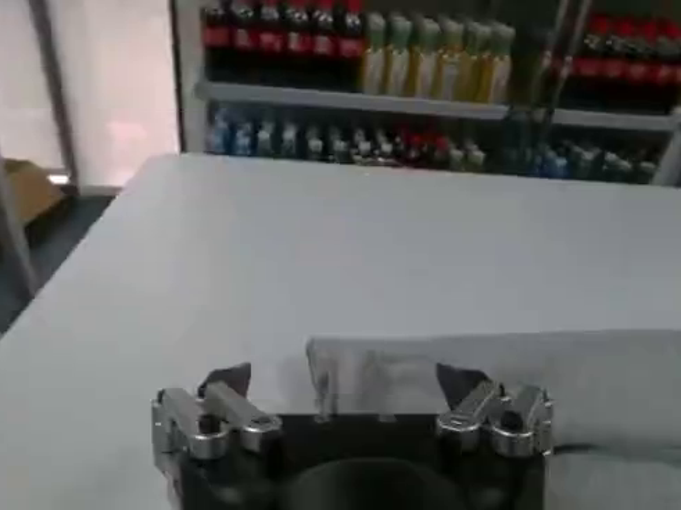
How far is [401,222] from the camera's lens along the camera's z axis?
0.499 m

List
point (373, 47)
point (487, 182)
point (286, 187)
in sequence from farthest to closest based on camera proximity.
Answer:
1. point (373, 47)
2. point (487, 182)
3. point (286, 187)

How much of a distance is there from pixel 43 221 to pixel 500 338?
80.05 inches

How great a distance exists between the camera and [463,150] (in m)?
1.475

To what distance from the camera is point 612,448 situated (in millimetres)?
271

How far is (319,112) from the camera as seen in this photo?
1497 mm

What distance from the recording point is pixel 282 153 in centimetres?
135.3

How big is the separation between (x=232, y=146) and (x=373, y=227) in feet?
3.323

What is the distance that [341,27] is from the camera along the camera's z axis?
4.026 feet

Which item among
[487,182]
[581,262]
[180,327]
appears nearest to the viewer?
[180,327]

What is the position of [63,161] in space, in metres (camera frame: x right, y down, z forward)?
(-1.197, -0.404, 1.913)

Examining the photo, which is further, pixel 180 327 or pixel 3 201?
pixel 3 201

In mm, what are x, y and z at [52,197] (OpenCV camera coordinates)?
(-1183, -236, 1813)

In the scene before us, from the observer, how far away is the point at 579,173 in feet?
4.773

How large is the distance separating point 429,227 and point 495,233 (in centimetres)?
7.3

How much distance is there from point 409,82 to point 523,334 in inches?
43.21

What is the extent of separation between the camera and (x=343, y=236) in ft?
1.504

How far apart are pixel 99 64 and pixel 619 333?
1.969 metres

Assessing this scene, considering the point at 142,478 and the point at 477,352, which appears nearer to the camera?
the point at 142,478

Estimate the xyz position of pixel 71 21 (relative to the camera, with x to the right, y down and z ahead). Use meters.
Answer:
(-1.005, -0.872, 1.659)

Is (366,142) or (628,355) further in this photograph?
(366,142)

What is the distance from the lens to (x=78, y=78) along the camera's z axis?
69.27 inches

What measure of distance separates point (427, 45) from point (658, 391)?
1159mm
